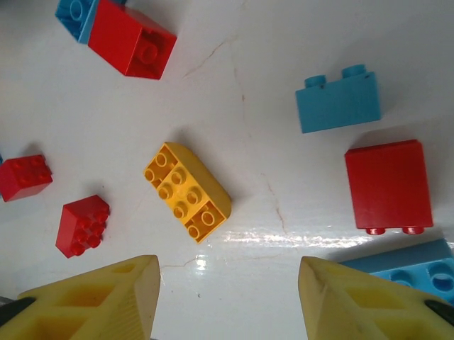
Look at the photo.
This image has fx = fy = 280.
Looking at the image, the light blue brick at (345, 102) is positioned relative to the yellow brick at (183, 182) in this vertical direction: up.
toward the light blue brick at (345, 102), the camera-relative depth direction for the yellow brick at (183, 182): closer
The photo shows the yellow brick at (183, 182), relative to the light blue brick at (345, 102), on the left.
